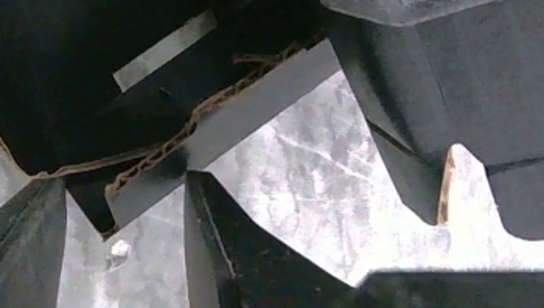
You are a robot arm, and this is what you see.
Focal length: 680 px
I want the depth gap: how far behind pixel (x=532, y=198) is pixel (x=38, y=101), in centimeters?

3.2

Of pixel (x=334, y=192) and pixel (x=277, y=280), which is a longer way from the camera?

pixel (x=334, y=192)

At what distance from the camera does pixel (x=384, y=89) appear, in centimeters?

10.1

